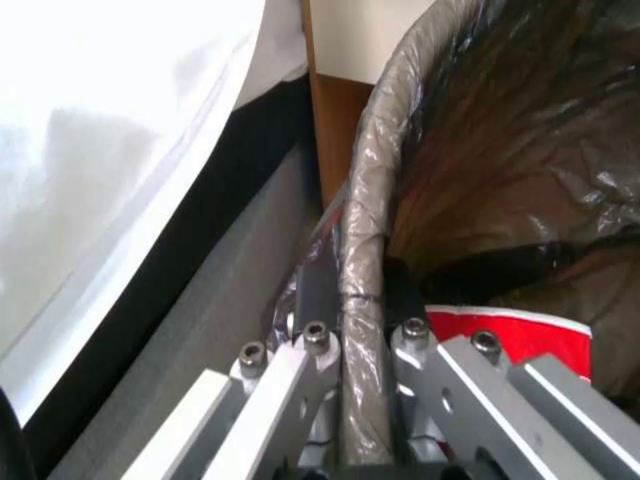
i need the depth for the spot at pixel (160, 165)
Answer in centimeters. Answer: 26.3
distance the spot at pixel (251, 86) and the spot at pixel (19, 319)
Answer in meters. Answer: 0.309
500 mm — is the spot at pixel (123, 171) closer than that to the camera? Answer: Yes
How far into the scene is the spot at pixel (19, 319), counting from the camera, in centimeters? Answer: 21.6
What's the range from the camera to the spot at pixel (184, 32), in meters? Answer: 0.253
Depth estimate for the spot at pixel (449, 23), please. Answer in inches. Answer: 5.1
